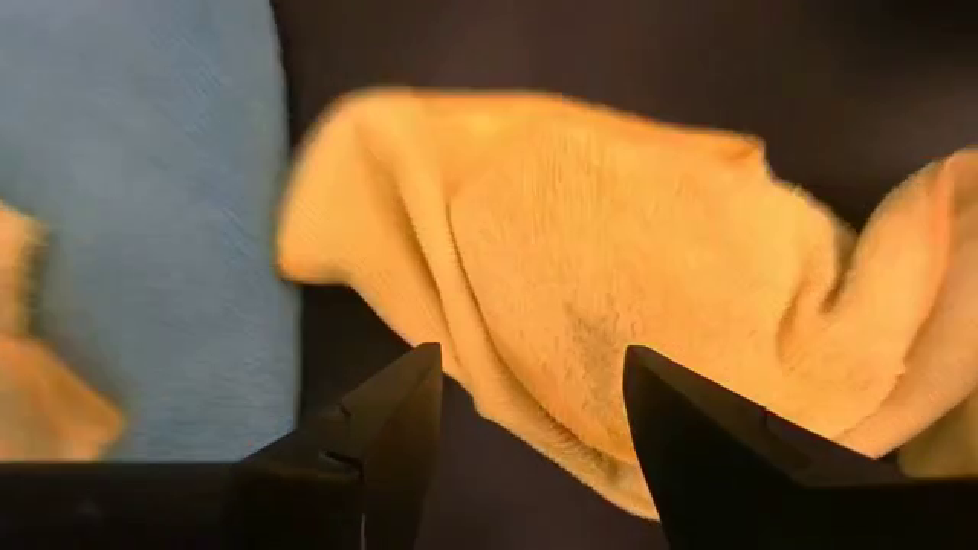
Within the frame, could more equal-width items be lined up side by side to the right of the blue towel at (144, 112) than to its left?
1. no
2. yes
2
To slide the blue towel at (144, 112) away from the centre of the photo, which side of it should I push, right or left?
1. right
2. left
1
